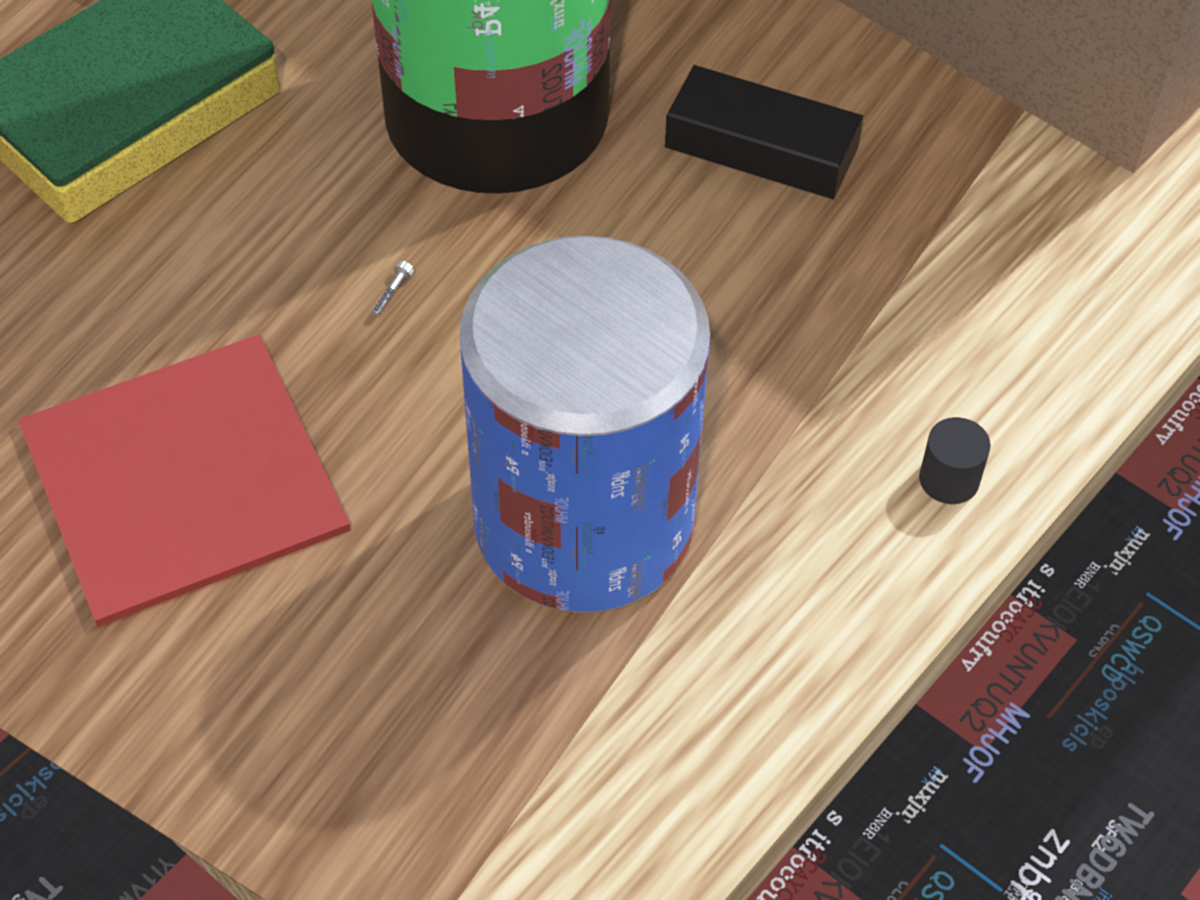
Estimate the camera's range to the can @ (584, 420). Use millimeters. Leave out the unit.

584

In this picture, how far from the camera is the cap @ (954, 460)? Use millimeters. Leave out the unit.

683

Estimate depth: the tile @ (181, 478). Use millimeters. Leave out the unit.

697

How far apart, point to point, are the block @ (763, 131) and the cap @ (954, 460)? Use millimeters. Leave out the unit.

161

